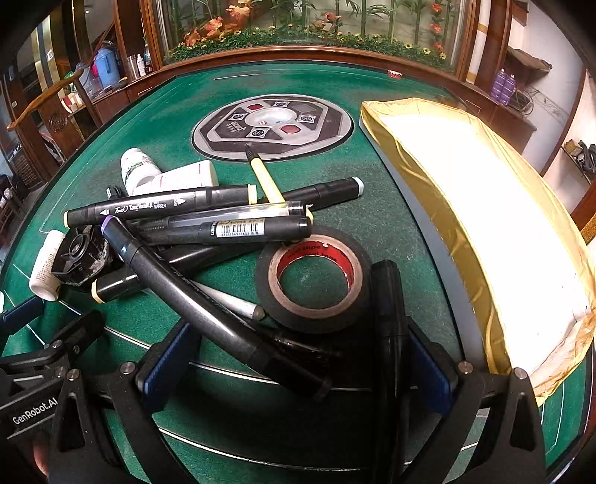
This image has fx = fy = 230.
Q: Where along the depth axis is the spot at pixel 336,111, counting from the camera? No need to be exact.
A: roughly 247 millimeters
Q: Where along the depth axis is the spot at pixel 418,427, counting from the camera? No need to be exact.
A: roughly 77 millimeters
Q: Where along the depth axis is the spot at pixel 289,284, counting from the camera? No need to be exact.
A: roughly 124 millimeters
Q: Where along the depth axis is the spot at pixel 456,104, counting from the camera? No need to be exact.
A: roughly 334 millimeters
Q: Where along the depth axis is the spot at pixel 227,225, counting from the camera? No need to be exact.
A: roughly 100 millimeters
Q: Where along the depth axis is the spot at pixel 213,113, counting from the camera? No need to be exact.
A: roughly 259 millimeters
